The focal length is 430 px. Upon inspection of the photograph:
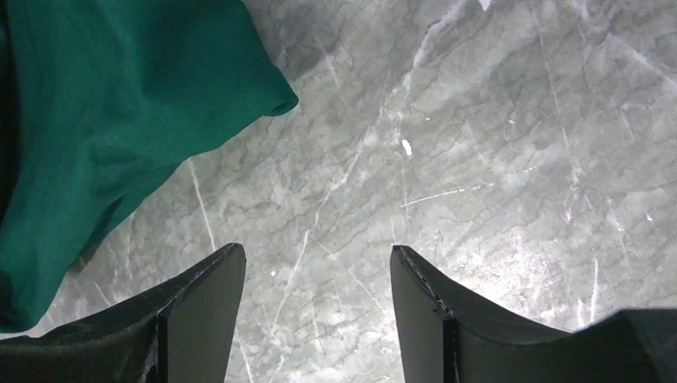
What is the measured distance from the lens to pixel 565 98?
0.578 feet

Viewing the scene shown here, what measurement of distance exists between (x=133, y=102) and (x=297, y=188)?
0.338 ft

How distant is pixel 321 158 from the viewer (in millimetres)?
239

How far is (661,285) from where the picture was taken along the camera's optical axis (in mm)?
179

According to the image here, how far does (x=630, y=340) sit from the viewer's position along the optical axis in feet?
0.115

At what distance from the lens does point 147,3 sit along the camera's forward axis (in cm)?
18.0

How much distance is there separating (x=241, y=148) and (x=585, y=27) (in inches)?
7.43

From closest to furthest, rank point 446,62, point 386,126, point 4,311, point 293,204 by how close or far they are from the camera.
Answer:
point 446,62
point 386,126
point 293,204
point 4,311

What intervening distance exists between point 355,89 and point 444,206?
0.075 metres

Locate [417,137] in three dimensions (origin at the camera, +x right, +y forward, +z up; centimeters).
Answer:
(3.9, 21.1, 2.7)

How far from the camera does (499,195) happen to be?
0.200 meters

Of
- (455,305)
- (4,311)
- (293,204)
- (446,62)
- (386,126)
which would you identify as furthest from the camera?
(4,311)

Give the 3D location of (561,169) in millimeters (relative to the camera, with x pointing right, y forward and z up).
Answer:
(97, 185, 10)

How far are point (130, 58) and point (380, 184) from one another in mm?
132

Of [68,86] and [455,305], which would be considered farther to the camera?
[68,86]

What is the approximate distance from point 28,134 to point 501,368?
31.4 centimetres

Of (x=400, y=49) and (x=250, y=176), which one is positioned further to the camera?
(x=250, y=176)

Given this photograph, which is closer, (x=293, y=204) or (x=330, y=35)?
(x=330, y=35)

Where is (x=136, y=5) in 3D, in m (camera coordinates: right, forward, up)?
(-0.086, 0.178, 0.079)

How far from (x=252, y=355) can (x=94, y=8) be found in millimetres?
248

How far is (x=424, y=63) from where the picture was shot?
19.9 cm

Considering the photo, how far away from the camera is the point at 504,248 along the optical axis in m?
0.206

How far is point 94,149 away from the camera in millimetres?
196
